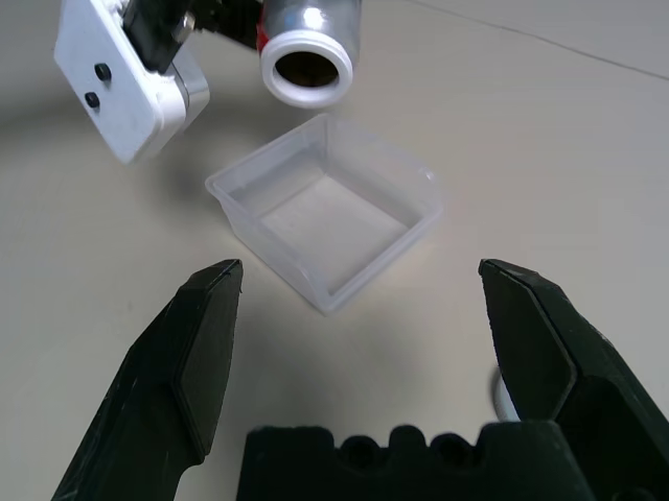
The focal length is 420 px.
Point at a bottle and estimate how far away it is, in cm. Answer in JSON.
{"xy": [308, 43], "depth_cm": 20.1}
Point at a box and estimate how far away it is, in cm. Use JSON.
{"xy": [325, 209], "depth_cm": 29.4}
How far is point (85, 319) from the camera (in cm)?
24.9
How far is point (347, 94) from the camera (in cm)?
38.9
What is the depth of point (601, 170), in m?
0.296
